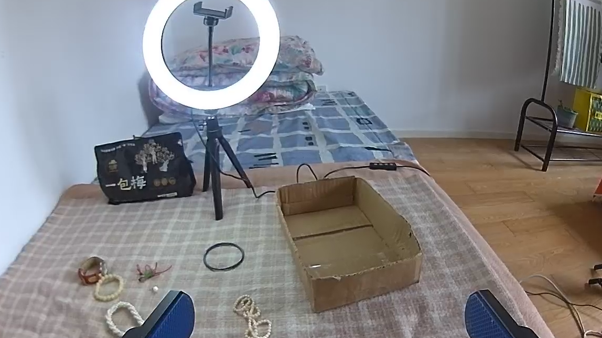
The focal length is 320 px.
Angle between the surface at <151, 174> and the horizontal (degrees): 77
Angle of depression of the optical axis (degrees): 24
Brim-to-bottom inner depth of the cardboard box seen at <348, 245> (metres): 0.057
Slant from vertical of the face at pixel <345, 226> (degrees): 88
